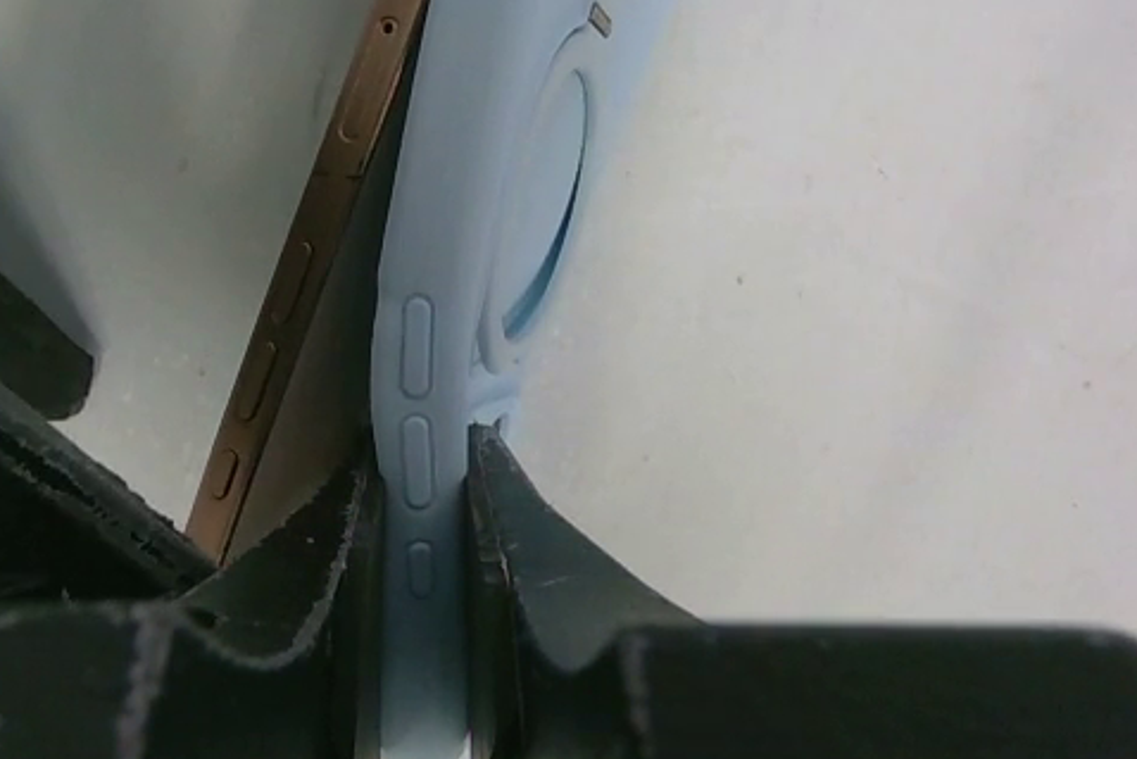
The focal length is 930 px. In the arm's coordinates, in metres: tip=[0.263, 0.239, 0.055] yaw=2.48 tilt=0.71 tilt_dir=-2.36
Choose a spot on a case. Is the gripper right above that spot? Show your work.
Case: pixel (576, 1)
Spot straight below the gripper: (424, 444)
Error right in the image ≈ 0.017 m
Error up in the image ≈ 0.064 m
Image right, in the arm's axes = (cos(yaw), sin(yaw)) = (cos(2.48), sin(2.48)) = (-0.789, 0.614)
Image up, in the arm's axes = (-sin(yaw), cos(yaw)) = (-0.614, -0.789)
Move = error right * image right + error up * image up = 0.017 * (-0.789, 0.614) + 0.064 * (-0.614, -0.789) = (-0.053, -0.040) m
Goal = tip + move = (0.263, 0.239) + (-0.053, -0.040) = (0.210, 0.199) m
Length of the move = sqrt((-0.053)^2 + (-0.040)^2) = 0.066 m
Lined up (within 0.02 m)? 0.066 >= 0.02, so no
